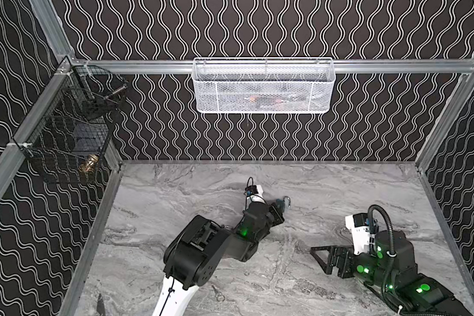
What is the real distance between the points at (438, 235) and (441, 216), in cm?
15.0
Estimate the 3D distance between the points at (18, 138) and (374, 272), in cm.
84.1
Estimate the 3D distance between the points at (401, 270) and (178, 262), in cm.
42.5
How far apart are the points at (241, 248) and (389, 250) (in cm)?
35.4
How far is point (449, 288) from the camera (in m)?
0.918
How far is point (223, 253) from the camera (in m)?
0.663
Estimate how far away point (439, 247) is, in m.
1.003
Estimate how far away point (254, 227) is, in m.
0.870
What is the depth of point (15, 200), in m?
0.740
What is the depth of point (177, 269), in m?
0.631
